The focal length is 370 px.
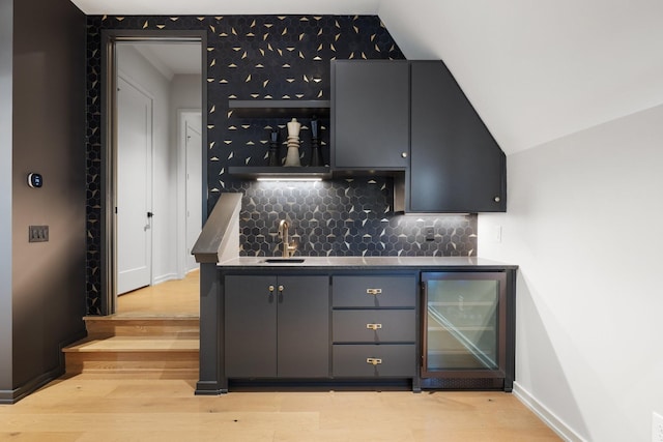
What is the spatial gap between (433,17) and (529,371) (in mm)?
2359

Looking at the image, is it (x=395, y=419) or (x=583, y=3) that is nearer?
(x=583, y=3)

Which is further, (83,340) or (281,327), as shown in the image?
(83,340)

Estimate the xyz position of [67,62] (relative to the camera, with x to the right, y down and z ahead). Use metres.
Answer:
(-2.05, -1.23, 2.89)

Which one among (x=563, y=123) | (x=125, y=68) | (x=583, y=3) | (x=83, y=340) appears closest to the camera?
(x=583, y=3)

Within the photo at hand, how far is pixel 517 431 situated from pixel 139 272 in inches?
162

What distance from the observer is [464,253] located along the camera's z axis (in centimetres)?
309

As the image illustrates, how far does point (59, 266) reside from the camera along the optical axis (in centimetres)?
279

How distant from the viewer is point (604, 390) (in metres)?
1.75

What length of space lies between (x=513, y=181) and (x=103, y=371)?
3318 mm

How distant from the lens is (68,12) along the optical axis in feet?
9.52

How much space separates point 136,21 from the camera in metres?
3.13

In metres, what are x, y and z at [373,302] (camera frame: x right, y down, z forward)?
(0.28, 0.55, 2.51)

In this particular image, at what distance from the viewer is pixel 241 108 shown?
2789 millimetres

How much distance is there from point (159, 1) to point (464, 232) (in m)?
3.06

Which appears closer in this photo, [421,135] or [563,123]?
[563,123]

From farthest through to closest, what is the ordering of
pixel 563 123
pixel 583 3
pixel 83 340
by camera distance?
pixel 83 340
pixel 563 123
pixel 583 3

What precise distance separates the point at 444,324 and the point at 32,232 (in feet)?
9.42

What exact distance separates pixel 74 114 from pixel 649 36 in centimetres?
359

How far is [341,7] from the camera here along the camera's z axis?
298 cm

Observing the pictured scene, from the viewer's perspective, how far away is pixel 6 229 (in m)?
2.34

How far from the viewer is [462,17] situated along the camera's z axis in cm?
218

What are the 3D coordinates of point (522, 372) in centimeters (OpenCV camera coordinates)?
(126, 100, 245)
